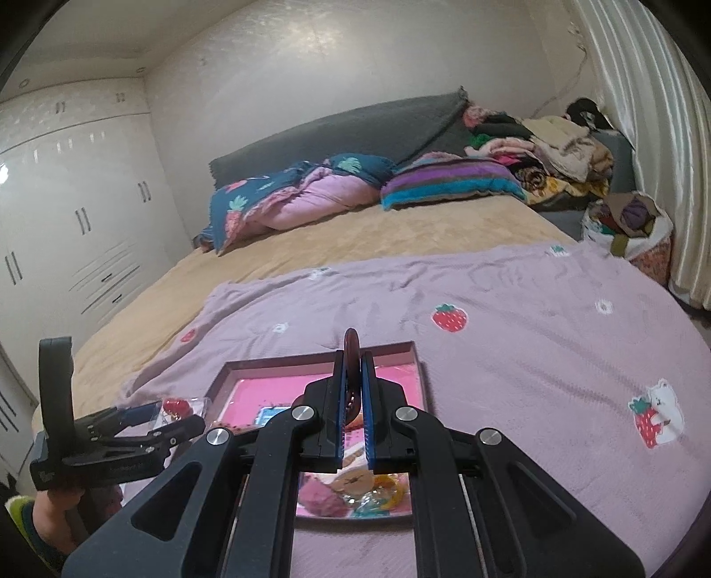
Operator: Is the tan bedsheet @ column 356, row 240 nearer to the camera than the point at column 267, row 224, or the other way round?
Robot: the tan bedsheet @ column 356, row 240
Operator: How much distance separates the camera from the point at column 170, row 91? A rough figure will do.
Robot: About 1.8 meters.
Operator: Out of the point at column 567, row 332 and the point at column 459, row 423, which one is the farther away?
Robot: The point at column 567, row 332 is farther.
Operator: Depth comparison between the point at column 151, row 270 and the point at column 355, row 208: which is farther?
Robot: The point at column 151, row 270 is further.
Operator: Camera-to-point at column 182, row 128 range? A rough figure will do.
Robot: The depth is 2.0 meters.
